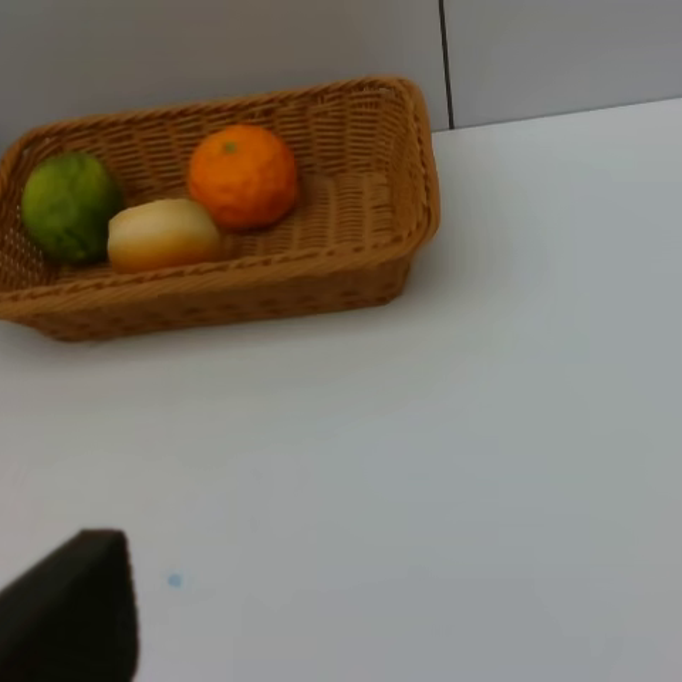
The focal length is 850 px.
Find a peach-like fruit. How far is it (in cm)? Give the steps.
Location: (162, 232)
Opposite edges: (108, 242), (216, 225)
Size in pixels = √((216 − 108)² + (242 − 225)²) = 109 px
True size ≈ 6.4 cm
Distance from the camera = focal length × true size / size in pixels = 850 × 6.4 / 109 = 49.9 cm
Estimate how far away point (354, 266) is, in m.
0.48
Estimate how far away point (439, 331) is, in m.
0.53
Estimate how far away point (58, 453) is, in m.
0.50
